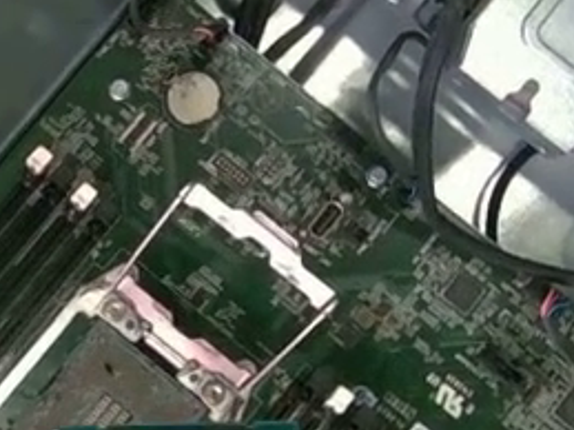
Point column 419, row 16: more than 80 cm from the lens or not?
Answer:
no
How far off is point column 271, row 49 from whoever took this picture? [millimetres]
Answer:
The camera is separated from point column 271, row 49 by 348 mm.
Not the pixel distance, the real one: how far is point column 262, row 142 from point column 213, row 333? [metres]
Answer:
Going straight from point column 262, row 142 to point column 213, row 333 covers 0.073 m.
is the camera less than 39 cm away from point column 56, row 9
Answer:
yes
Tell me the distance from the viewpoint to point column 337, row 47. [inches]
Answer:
The depth of point column 337, row 47 is 14.0 in.
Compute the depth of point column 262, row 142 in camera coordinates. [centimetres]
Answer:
Point column 262, row 142 lies at roughly 33.3 cm from the camera.
